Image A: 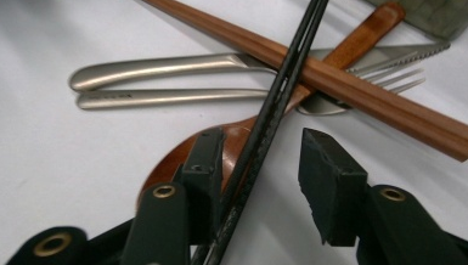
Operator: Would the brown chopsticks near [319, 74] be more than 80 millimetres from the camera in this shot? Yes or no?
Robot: Yes
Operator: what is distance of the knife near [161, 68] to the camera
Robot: 164 millimetres
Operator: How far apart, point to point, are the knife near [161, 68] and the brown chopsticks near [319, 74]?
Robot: 95 millimetres
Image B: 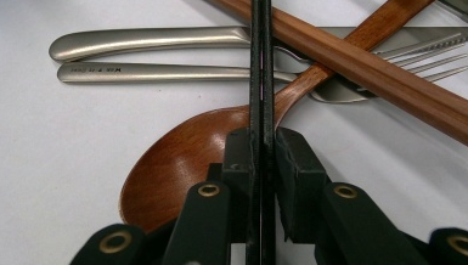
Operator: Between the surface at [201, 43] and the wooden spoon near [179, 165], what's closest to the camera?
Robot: The wooden spoon near [179, 165]
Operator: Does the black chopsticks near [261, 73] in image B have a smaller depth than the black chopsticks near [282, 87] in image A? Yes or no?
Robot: Yes
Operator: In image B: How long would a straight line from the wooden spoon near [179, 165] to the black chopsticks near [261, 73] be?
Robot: 49 millimetres
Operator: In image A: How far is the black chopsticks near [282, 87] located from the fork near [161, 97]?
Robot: 71 millimetres
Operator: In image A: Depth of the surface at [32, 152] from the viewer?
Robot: 158 millimetres
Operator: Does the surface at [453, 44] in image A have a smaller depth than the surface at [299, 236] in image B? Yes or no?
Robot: No
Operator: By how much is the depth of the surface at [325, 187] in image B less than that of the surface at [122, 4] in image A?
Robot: 136 millimetres
